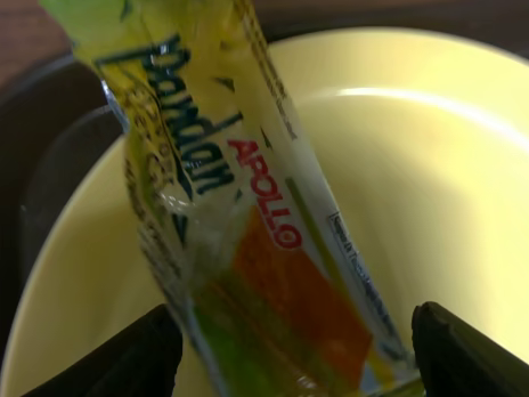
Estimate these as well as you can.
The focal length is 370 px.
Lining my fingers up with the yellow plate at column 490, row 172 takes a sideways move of six centimetres to the right.
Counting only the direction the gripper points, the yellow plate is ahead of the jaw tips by four centimetres.
